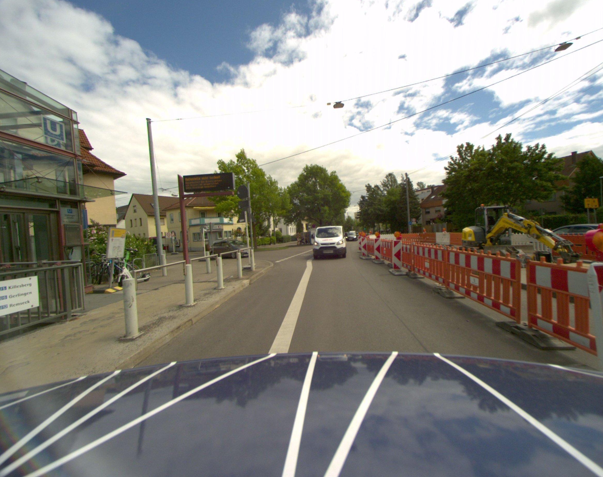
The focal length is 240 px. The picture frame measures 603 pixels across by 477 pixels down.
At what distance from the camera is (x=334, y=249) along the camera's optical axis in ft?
47.1

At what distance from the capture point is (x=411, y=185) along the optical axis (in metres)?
51.9

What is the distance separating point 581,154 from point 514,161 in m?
20.8

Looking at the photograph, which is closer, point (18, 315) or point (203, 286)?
point (18, 315)

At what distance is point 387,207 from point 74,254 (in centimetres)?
5672

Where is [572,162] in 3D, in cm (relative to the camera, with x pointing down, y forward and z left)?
(-1039, 2983, -3719)

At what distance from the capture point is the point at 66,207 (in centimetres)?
645

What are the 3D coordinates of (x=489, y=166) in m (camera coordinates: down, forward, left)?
(-6.60, 20.62, -17.43)

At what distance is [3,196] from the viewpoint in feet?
16.9

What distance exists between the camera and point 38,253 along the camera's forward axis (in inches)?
255

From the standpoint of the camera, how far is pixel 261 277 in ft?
30.0

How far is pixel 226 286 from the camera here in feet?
24.5

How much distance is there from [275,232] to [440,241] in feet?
126

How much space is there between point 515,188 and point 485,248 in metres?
19.7

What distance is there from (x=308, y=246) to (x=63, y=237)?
903 inches

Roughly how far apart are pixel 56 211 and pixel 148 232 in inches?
1762

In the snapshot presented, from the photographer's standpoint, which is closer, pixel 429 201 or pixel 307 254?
pixel 307 254

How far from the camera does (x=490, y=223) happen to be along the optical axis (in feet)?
36.3

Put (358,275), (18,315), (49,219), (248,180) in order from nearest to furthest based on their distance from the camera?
(18,315)
(49,219)
(358,275)
(248,180)

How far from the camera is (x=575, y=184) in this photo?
84.5ft

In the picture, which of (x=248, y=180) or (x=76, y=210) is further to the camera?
(x=248, y=180)

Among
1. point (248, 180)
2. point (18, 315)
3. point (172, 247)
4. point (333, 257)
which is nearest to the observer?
point (18, 315)

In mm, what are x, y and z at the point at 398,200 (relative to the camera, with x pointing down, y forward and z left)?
(-9148, 56059, -23929)
